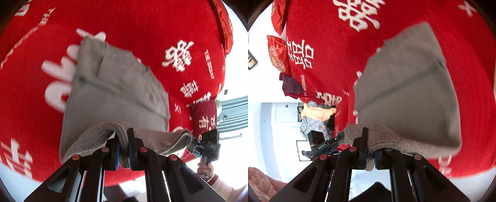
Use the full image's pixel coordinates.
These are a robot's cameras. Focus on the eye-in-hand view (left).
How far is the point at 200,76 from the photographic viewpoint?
1.620ft

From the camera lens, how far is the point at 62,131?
5.86 inches

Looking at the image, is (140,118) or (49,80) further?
(140,118)

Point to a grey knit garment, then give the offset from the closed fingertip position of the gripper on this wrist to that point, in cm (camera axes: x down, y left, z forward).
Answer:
(115, 96), offset (-5.8, 2.4, 10.6)

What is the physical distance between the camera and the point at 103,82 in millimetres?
219

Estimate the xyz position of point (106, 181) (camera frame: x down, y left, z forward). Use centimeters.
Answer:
(21.0, 5.0, 20.0)

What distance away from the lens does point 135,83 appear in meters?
0.290

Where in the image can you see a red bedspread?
[163,31]

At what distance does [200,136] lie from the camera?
2.266 feet

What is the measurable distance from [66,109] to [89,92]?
2.51 inches

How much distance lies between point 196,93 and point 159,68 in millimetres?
526

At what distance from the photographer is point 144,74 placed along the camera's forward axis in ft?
1.238

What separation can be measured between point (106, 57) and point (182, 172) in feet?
0.959

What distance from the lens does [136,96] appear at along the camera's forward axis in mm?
276

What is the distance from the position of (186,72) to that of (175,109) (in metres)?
0.252

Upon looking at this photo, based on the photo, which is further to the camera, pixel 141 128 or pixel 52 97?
pixel 141 128

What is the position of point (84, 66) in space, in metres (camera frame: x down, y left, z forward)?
(-0.094, 0.096, 0.199)

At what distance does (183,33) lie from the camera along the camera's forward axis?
263 millimetres

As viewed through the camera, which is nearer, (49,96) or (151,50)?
(49,96)
